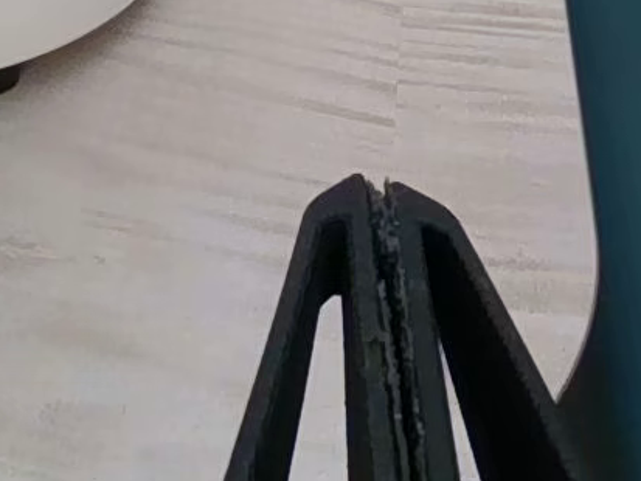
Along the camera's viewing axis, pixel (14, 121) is 13.2 inches out.
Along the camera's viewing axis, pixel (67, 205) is 12.3 inches out.
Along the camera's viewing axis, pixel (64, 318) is 11.0 inches out.
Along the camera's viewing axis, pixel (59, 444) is 9.9 inches out.
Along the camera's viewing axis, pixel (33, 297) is 11.2 inches out.
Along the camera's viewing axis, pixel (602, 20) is 37.8 inches out.
